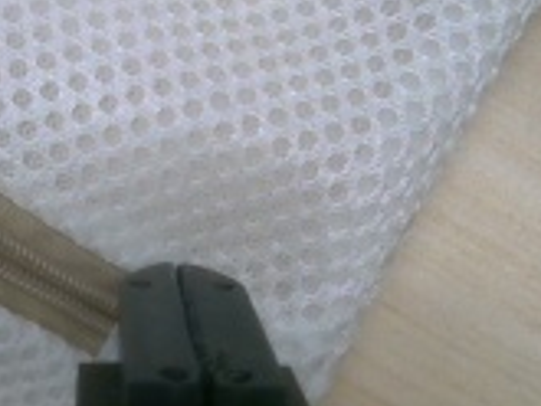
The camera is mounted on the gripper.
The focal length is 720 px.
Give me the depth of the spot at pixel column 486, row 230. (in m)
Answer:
0.12 m
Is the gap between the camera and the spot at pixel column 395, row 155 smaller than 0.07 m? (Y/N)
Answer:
N
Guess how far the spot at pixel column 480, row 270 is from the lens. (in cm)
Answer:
12 cm
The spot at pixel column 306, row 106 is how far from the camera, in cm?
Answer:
11 cm
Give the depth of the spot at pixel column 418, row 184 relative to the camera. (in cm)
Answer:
11 cm
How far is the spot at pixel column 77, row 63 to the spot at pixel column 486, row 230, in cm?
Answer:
7 cm
